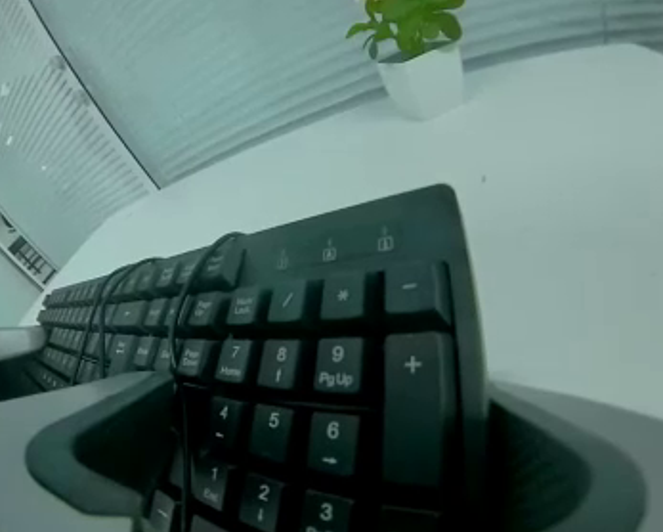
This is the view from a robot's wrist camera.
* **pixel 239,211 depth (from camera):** 29.1 centimetres.
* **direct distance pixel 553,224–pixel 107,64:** 66.7 centimetres.
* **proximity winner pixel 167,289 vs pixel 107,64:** Pixel 167,289.
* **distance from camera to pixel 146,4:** 29.1 centimetres.
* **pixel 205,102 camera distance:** 40.2 centimetres.
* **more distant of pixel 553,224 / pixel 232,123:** Pixel 232,123.
